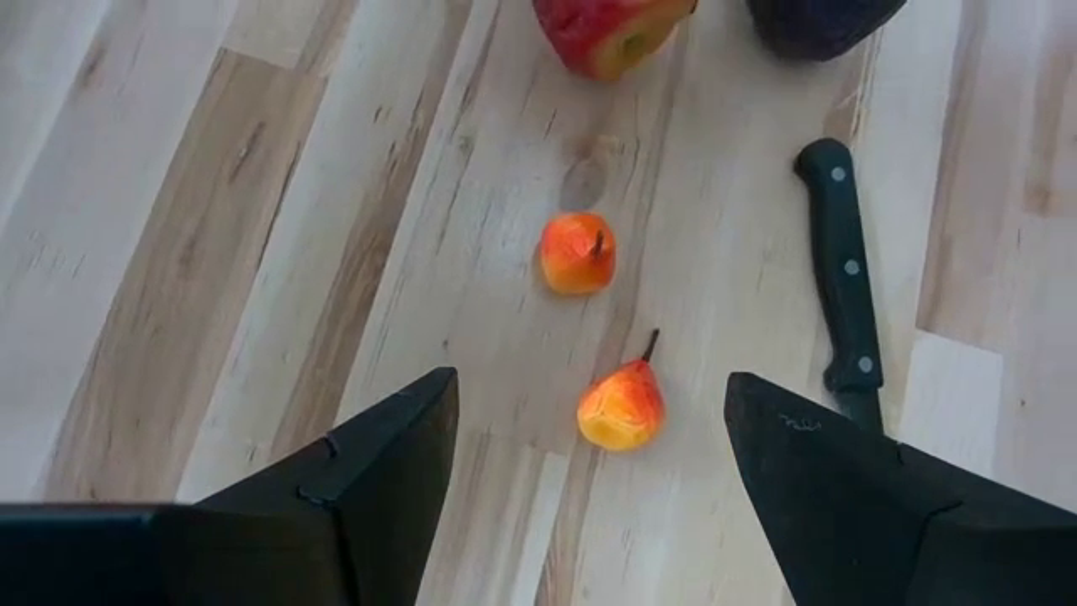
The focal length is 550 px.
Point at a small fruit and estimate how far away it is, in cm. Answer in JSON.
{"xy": [578, 249], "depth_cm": 19.2}
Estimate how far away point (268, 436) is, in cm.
19.5
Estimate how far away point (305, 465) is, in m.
0.067
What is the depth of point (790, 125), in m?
0.241
